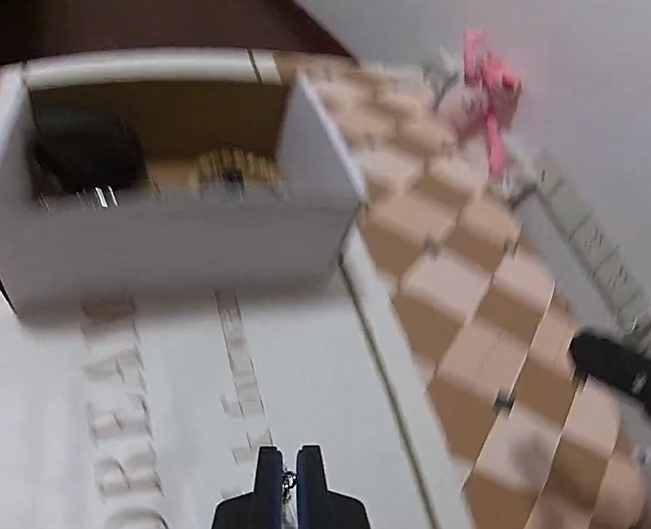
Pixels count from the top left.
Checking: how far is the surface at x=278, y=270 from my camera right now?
0.244 m.
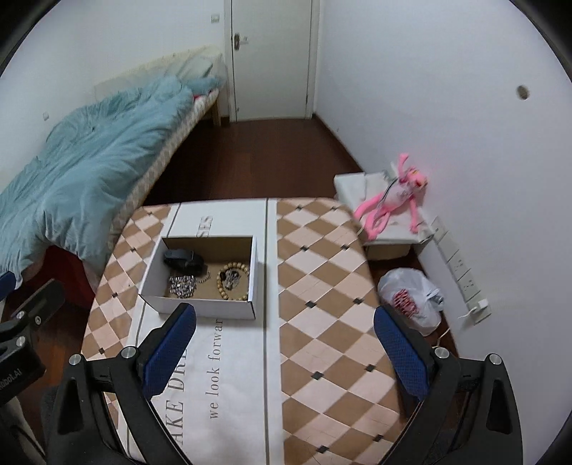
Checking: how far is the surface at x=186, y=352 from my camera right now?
0.295 m.
